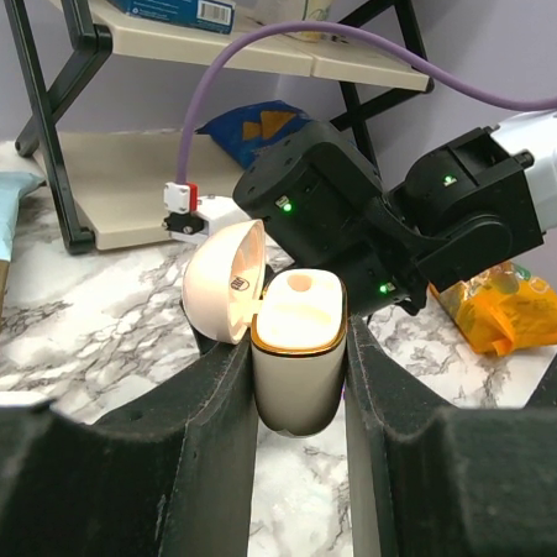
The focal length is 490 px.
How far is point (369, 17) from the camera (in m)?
0.78
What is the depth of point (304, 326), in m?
0.11
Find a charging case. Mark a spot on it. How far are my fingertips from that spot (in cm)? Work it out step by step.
Where the fingertips would meet: pixel (303, 327), depth ≈ 14.9 cm
Charging case: pixel (298, 322), depth ≈ 11.5 cm
Ahead = object depth − fingertip depth = 11.5 − 14.9 = -3.4 cm
Right of the fingertips ≈ 0.0 cm
Down from the fingertips ≈ -0.5 cm
Total distance = √(ahead² + right² + down²) = √((-3.4)² + 0.0² + (-0.5)²) = 3.4 cm
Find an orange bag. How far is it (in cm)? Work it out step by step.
Pixel: (506, 310)
Edge pixels: (458, 328), (556, 295)
Size in the image = √((556 − 458)² + (328 − 295)²) = 103 px
True size ≈ 13.3 cm
Distance = focal length × true size ÷ size in the image = 490 × 13.3 ÷ 103 = 63.3 cm
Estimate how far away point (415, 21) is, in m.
0.73
